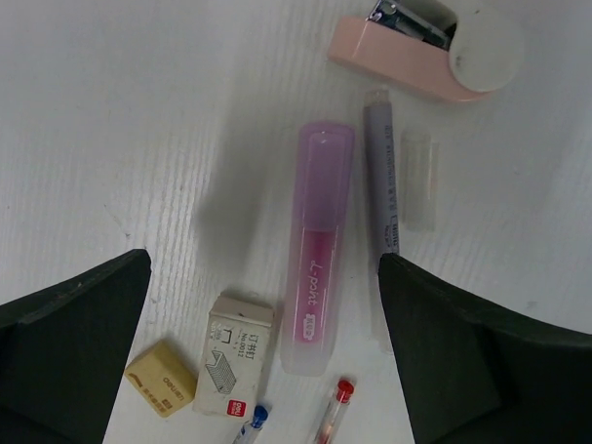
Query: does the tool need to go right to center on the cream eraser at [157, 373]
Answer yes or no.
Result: No
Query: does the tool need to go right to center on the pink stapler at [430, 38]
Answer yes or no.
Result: Yes
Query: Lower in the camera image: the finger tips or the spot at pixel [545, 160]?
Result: The finger tips
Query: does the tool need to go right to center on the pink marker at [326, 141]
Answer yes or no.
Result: Yes
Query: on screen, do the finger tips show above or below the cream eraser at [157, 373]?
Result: Above
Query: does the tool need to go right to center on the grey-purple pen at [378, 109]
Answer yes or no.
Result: Yes
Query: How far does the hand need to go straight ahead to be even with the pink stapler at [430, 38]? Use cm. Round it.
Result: 6 cm
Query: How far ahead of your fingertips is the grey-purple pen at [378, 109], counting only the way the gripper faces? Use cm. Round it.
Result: 5 cm
